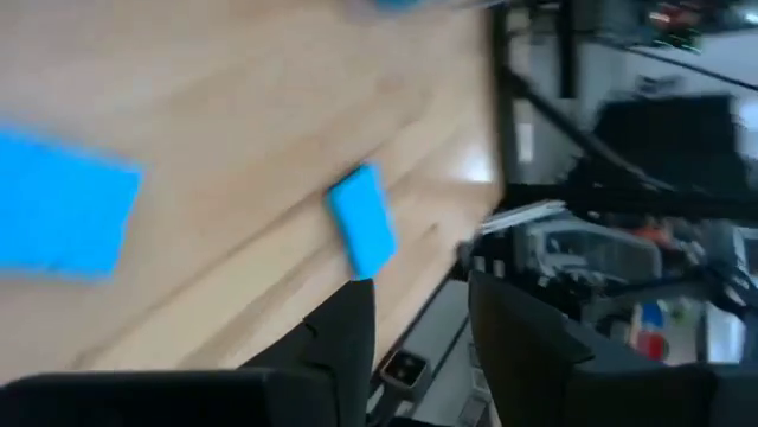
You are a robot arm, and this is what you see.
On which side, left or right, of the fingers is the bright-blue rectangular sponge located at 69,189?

Left

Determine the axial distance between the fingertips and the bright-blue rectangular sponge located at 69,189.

8.3 cm

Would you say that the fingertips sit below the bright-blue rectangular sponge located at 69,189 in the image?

Yep

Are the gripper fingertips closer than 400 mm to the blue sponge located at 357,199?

Yep

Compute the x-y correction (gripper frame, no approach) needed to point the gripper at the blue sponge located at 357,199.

Left by 3.5 cm, down by 5.3 cm

